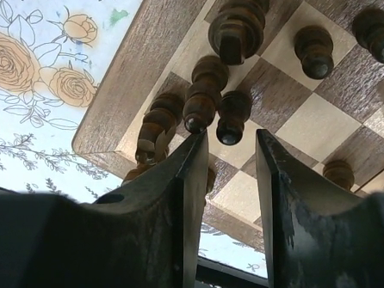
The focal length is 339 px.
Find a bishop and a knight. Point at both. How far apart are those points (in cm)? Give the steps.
Bishop: at (204, 91), depth: about 13.0 cm
Knight: at (237, 19), depth: about 9.5 cm
Offset across the image: about 2.3 cm
Depth offset = 13.0 - 9.5 = 3.5 cm
Distance = sqrt(offset across the image^2 + depth offset^2) = sqrt(2.3^2 + 3.5^2) = 4.2 cm
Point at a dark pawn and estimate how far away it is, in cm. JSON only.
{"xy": [231, 117], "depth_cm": 14.4}
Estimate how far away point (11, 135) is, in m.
0.226
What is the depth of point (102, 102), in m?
0.173
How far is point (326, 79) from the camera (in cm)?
15.2
